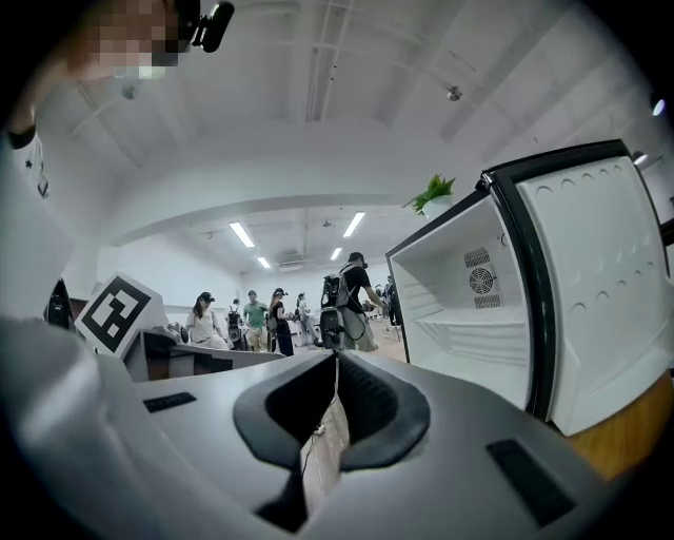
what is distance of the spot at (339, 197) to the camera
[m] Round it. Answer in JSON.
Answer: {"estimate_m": 1.53}
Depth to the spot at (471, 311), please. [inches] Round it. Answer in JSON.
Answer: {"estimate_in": 17}
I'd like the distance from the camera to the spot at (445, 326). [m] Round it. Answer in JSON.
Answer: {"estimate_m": 0.50}
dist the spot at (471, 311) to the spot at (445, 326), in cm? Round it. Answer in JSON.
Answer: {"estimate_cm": 11}
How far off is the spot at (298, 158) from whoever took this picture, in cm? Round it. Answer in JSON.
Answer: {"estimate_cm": 148}
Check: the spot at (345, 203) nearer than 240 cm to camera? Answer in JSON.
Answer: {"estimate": true}
